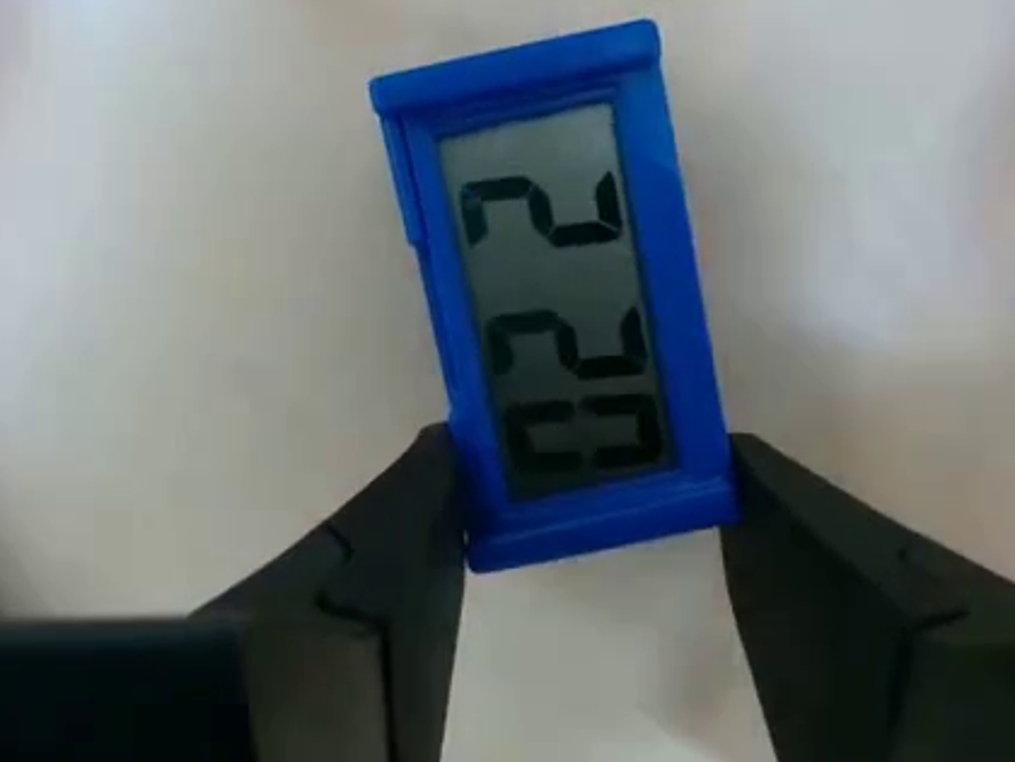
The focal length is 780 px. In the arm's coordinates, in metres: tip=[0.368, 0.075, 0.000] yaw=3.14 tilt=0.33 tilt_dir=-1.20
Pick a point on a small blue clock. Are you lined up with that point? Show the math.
Small blue clock: pixel (557, 291)
Going straight down, the gripper lands at: (594, 464)
Error right in the picture ≈ -0.004 m
Error up in the picture ≈ 0.024 m
Picture right, in the arm's axes = (cos(yaw), sin(yaw)) = (cos(3.14), sin(3.14)) = (-1.000, 0.002)
Picture up, in the arm's axes = (-sin(yaw), cos(yaw)) = (-0.002, -1.000)
Move = error right · picture right + error up · picture up = -0.004 · (-1.000, 0.002) + 0.024 · (-0.002, -1.000) = (0.004, -0.024) m
New position = tip + move = (0.368, 0.075) + (0.004, -0.024) = (0.372, 0.051) m
Distance to move = √(0.004² + (-0.024)²) = 0.024 m
Lined up (within 0.02 m)? 0.024 ≥ 0.02, so no
